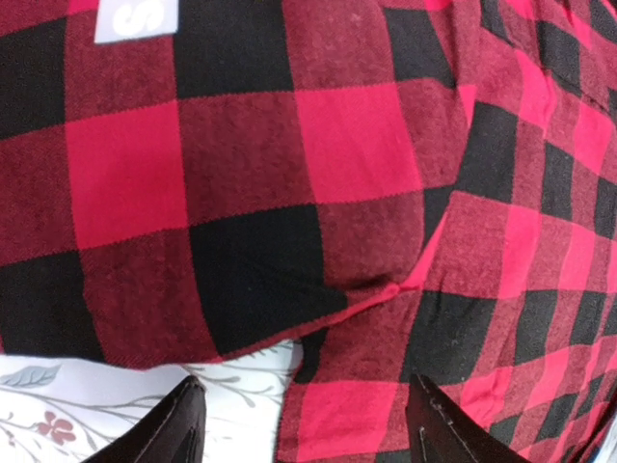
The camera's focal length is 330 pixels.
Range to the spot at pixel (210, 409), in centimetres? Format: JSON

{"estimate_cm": 9.9}

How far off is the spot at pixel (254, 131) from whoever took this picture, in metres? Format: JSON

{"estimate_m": 0.096}

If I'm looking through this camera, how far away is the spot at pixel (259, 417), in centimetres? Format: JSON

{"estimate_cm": 10.4}

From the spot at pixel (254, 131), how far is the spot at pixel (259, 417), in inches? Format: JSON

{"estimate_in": 3.8}

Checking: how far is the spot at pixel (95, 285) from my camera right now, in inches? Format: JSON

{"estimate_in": 3.3}

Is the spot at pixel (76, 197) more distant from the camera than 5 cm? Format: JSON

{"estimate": true}

